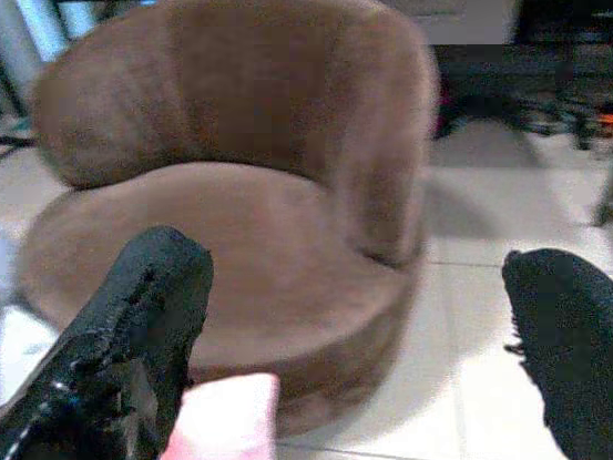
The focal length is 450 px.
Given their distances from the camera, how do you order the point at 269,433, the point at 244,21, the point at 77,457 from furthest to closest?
the point at 244,21 > the point at 269,433 > the point at 77,457

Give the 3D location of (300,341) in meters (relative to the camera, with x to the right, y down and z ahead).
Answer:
(-0.007, 0.163, 0.661)

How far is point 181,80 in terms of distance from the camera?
0.996 m

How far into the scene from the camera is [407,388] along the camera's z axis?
3.217 feet

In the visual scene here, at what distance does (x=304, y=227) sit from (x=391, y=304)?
214 mm

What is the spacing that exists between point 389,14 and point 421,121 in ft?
0.914

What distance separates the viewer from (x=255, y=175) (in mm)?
989

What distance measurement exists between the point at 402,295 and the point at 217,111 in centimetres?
56.9

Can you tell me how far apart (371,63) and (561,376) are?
0.742 m

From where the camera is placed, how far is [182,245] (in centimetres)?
9.2

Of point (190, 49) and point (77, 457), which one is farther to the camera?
point (190, 49)

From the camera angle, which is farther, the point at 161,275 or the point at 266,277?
the point at 266,277

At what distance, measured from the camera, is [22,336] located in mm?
734

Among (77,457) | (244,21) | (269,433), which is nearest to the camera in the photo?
(77,457)

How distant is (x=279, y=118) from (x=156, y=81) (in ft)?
0.956

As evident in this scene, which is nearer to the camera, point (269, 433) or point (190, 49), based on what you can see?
point (269, 433)

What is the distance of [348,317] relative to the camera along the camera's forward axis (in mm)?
690

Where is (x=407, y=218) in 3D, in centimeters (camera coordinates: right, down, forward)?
(15.6, -1.7, 69.1)

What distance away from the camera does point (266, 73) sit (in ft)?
3.039

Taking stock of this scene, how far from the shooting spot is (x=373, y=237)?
73.4cm

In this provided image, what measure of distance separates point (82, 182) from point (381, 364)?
0.740m

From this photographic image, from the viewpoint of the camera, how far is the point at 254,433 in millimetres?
628

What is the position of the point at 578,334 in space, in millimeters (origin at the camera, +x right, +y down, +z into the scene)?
(47, 18, 76)
